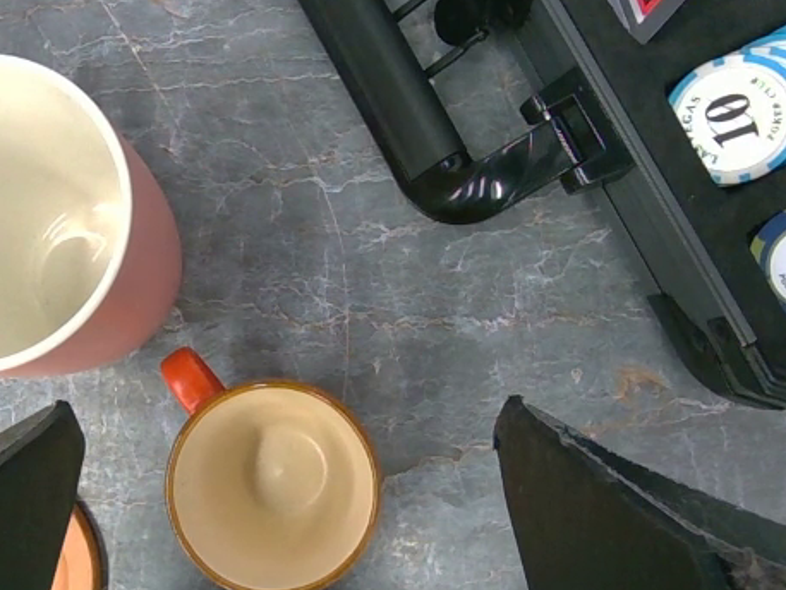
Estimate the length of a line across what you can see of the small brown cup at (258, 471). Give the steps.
Actual size ≈ 6.3 cm
Opposite edges: (167, 475), (378, 467)
Apparent size = √((378 − 167)² + (475 − 467)²) = 211 px
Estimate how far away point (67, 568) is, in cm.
27.1
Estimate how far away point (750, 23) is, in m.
0.226
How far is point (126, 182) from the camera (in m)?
0.181
